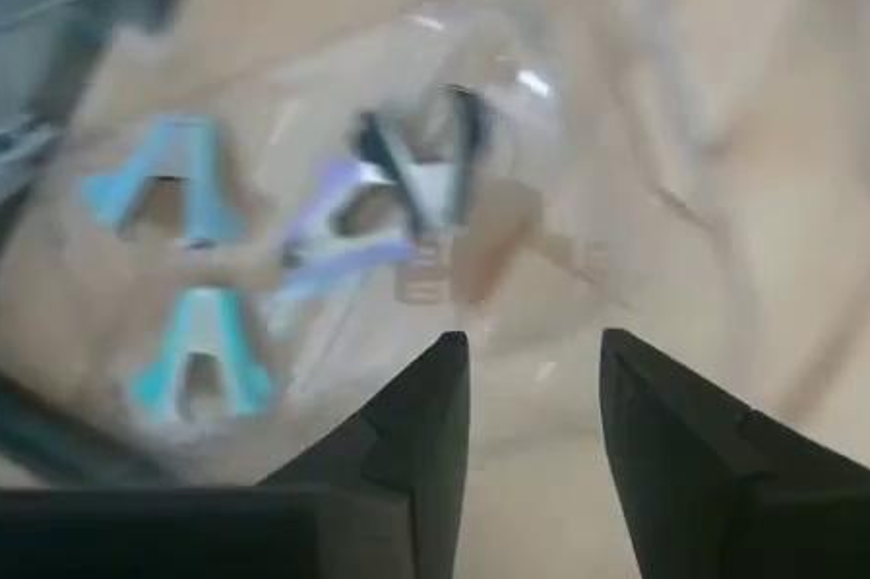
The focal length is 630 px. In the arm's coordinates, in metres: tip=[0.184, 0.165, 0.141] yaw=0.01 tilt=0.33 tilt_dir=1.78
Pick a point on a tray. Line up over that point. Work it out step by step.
Tray: pixel (504, 74)
Spot straight below the gripper: (529, 280)
Gap right in the image ~ -0.011 m
Gap up in the image ~ 0.085 m
Image right, in the arm's axes = (cos(yaw), sin(yaw)) = (cos(0.01), sin(0.01)) = (1.000, 0.010)
Image up, in the arm's axes = (-sin(yaw), cos(yaw)) = (-0.010, 1.000)
Move = gap right * image right + gap up * image up = -0.011 * (1.000, 0.010) + 0.085 * (-0.010, 1.000) = (-0.012, 0.085) m
Goal = tip + move = (0.184, 0.165) + (-0.012, 0.085) = (0.172, 0.250) m
Length of the move = sqrt((-0.012)**2 + 0.085**2) = 0.086 m
Already lined up (within 0.02 m)? 0.086 >= 0.02, so no
